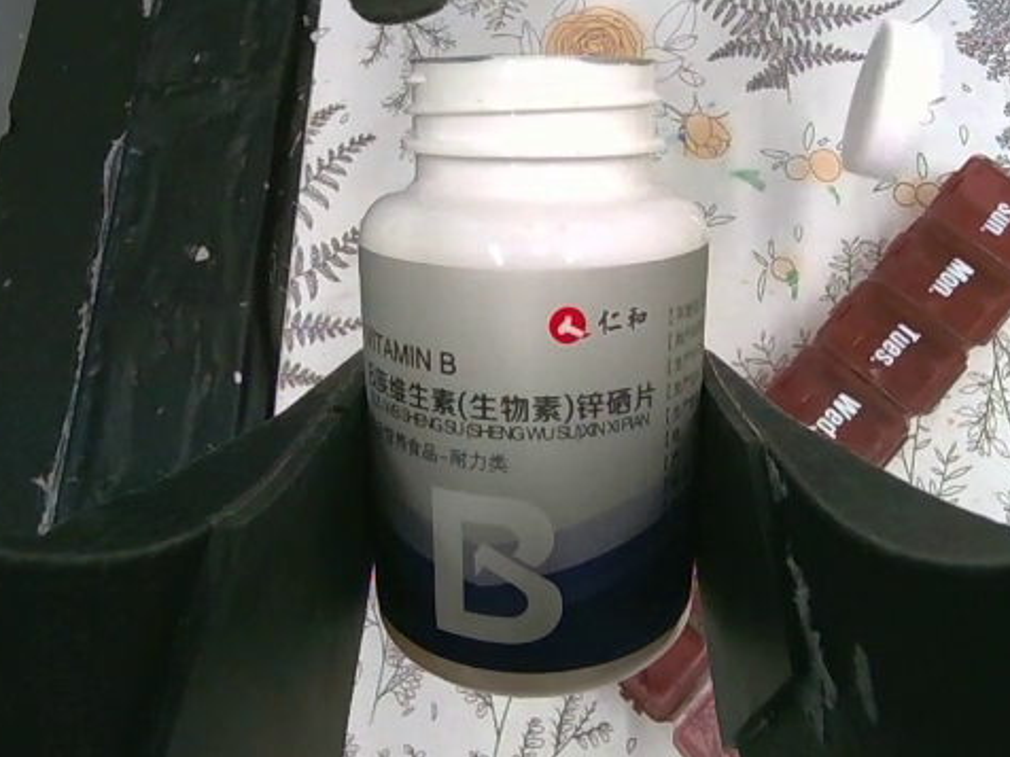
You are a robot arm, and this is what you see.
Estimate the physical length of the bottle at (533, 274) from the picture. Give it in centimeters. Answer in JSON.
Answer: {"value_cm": 8.4}
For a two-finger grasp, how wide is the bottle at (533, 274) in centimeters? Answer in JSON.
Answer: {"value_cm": 4.6}
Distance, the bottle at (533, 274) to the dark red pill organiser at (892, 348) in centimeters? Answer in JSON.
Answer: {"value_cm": 18.8}
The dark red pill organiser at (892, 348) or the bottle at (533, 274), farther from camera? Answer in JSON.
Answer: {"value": "dark red pill organiser"}
